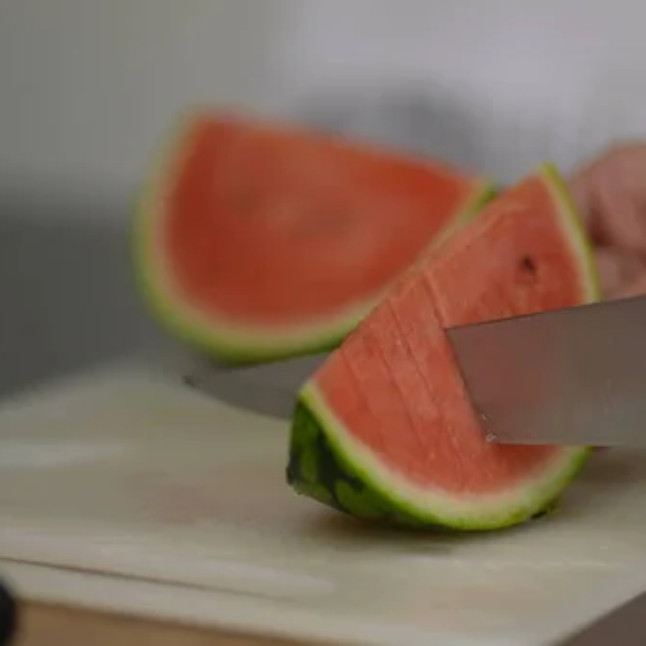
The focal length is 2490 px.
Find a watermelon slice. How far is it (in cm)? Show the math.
Location: (418, 392)
Opposite edges: (361, 514), (560, 181)
Apparent span = sqrt((560 - 361)^2 + (514 - 181)^2) = 388 px
Actual span ≈ 12.2 cm
Distance = focal length * actual span / apparent span = 2490 * 12.2 / 388 = 78.3 cm
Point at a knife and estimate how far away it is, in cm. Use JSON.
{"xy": [635, 369], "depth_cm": 77.0}
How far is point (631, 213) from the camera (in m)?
0.963
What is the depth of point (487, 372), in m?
0.782
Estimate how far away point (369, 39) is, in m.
1.148
